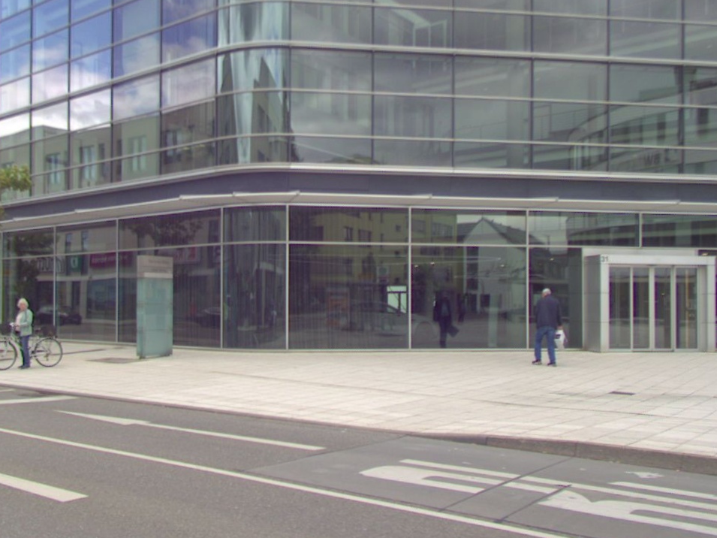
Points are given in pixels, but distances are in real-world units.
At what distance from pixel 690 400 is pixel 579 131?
5190 cm

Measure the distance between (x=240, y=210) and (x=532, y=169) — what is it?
28.1ft

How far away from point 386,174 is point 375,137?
42.3 inches

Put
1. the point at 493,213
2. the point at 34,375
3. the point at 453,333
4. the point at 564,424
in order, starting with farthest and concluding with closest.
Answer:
the point at 453,333 > the point at 493,213 > the point at 34,375 > the point at 564,424

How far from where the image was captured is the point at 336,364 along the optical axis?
18.7 metres

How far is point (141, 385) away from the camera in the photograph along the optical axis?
1432cm

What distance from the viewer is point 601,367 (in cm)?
1946

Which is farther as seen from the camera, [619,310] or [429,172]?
[619,310]

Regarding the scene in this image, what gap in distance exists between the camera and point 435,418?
36.1 ft

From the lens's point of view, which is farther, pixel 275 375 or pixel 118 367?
pixel 118 367

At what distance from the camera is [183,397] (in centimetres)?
1266

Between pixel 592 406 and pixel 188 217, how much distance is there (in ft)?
48.5

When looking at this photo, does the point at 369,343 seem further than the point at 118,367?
Yes

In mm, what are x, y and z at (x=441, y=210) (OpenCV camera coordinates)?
(2421, -1704, 23121)

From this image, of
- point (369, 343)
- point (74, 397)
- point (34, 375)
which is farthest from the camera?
point (369, 343)

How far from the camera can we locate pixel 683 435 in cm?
931

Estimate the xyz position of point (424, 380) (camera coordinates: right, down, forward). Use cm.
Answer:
(134, 228, 1605)

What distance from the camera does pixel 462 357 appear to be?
21.2 metres

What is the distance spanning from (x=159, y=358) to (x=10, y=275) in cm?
2253

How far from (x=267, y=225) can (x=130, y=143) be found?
142 feet

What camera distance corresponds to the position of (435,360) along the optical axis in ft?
65.9

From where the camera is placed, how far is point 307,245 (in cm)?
2133

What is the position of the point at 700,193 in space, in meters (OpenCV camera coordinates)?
(10.21, -2.20, 24.64)
